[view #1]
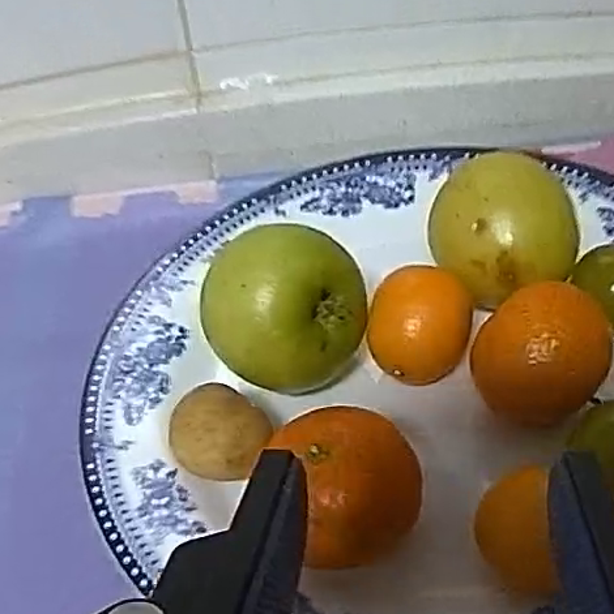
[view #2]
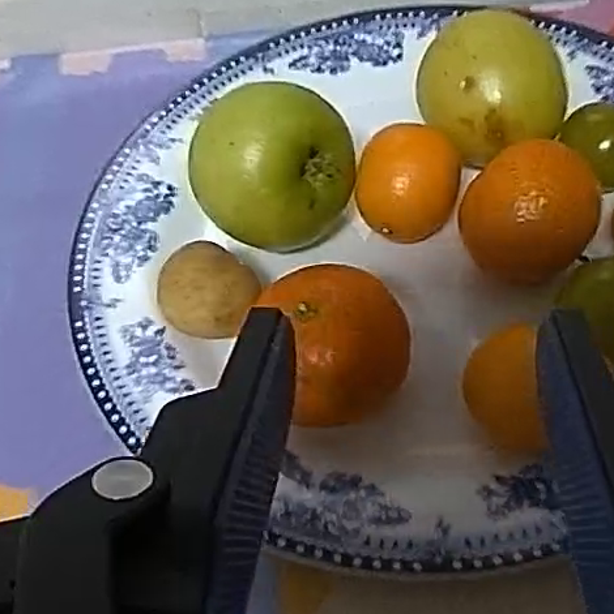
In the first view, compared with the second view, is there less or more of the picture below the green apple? less
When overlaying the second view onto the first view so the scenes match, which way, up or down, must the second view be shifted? down
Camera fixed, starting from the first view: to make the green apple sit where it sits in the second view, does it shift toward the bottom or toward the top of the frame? toward the top
